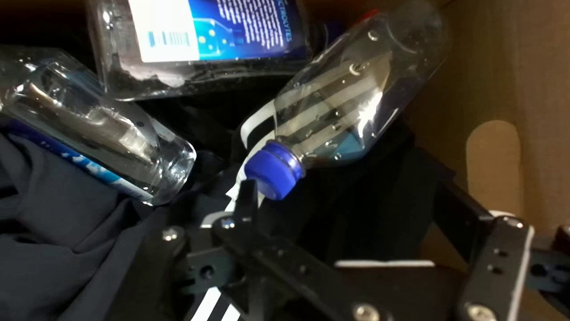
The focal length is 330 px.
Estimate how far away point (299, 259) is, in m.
0.090
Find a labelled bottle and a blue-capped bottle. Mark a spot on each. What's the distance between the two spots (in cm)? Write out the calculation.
Labelled bottle: at (98, 130), depth ≈ 23.6 cm
Blue-capped bottle: at (343, 99), depth ≈ 19.0 cm
Difference in the image plane ≈ 17.0 cm
Depth difference = 23.6 - 19.0 = 4.6 cm
Straight-line distance = √(difference in the image plane² + depth difference²) = √(17.0² + 4.6²) = 17.6 cm
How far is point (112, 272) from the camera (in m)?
0.213
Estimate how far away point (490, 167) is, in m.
0.215
